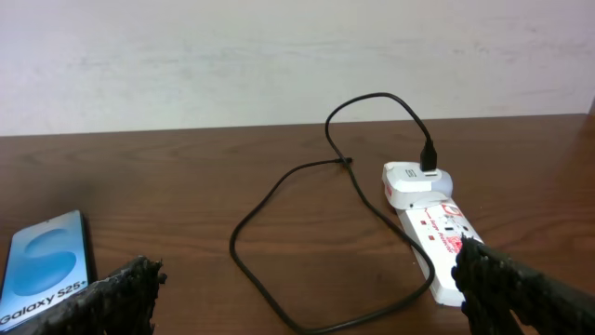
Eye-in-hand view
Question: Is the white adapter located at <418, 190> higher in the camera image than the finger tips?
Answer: yes

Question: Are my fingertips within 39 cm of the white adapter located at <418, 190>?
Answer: yes

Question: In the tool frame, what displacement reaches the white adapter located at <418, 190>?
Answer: right 13.2 cm, down 8.7 cm and forward 21.3 cm

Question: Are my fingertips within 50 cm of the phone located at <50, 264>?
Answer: yes

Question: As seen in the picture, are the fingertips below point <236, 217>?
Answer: yes

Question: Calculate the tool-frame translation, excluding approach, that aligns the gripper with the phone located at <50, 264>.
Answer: left 25.9 cm and down 15.5 cm

